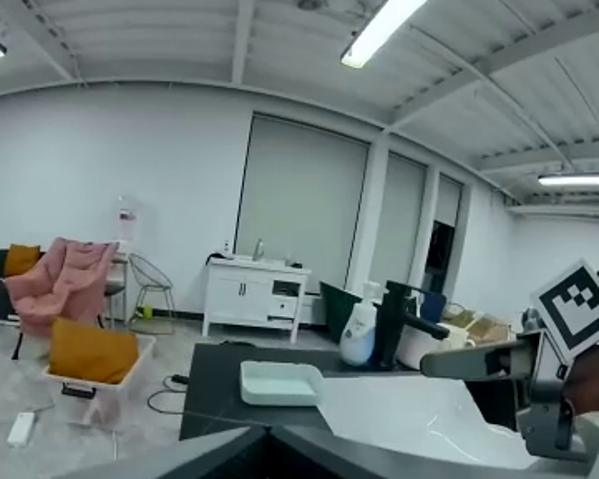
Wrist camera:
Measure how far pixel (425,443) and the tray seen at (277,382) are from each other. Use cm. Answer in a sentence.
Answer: A straight line from pixel (425,443) to the tray seen at (277,382) would be 23.6 cm long.
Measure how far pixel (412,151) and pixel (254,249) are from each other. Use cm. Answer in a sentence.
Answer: A straight line from pixel (412,151) to pixel (254,249) would be 260.8 cm long.
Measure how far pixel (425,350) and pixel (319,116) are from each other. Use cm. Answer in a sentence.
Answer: A straight line from pixel (425,350) to pixel (319,116) would be 324.2 cm long.
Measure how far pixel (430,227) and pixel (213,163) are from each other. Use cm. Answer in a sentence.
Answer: A straight line from pixel (430,227) to pixel (213,163) would be 305.5 cm long.
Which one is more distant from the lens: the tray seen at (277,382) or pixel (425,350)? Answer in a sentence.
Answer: Depth comparison of the tray seen at (277,382) and pixel (425,350): the farther is pixel (425,350).
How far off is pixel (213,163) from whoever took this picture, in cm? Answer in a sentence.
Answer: In this image, the depth of pixel (213,163) is roughly 278.5 cm.
